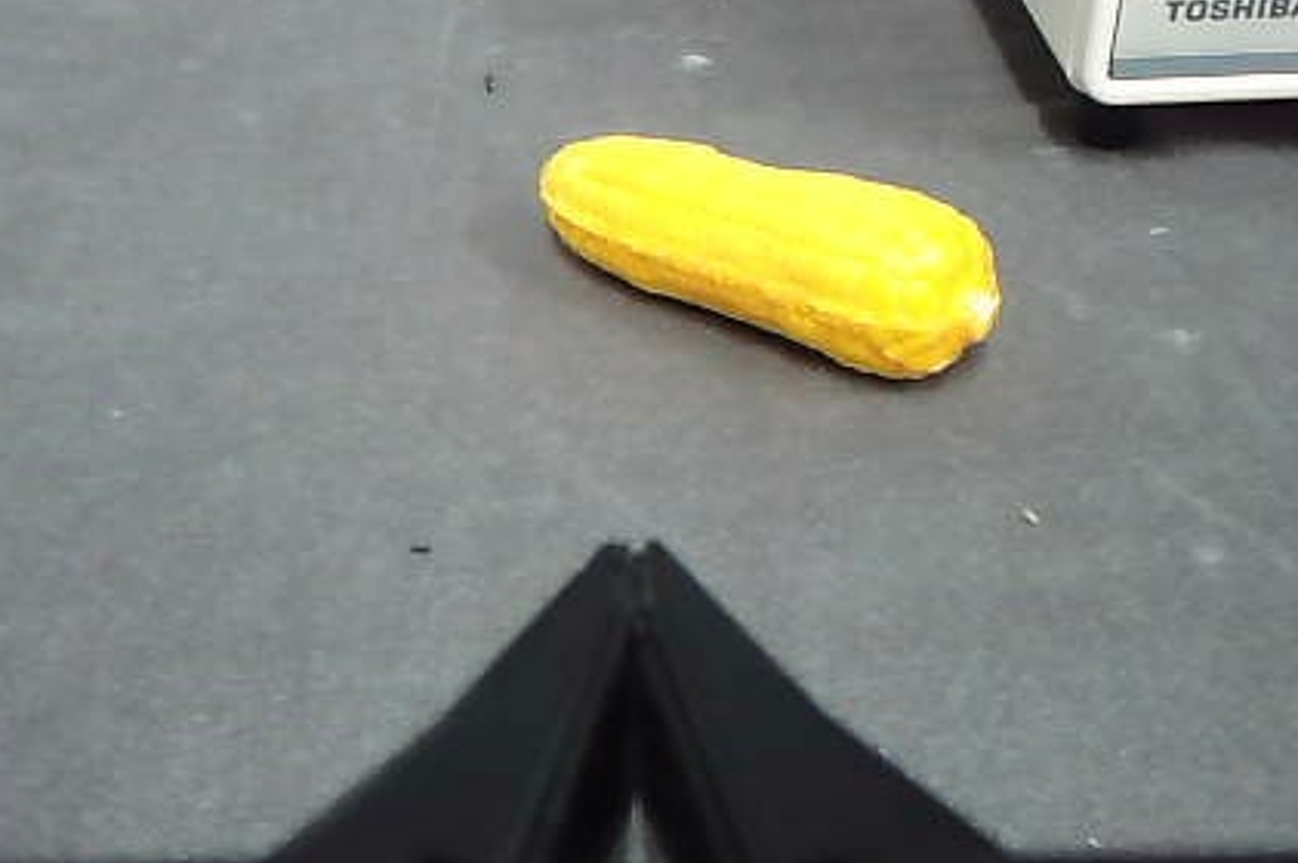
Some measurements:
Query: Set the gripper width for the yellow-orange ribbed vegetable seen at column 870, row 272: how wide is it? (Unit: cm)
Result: 3.9 cm
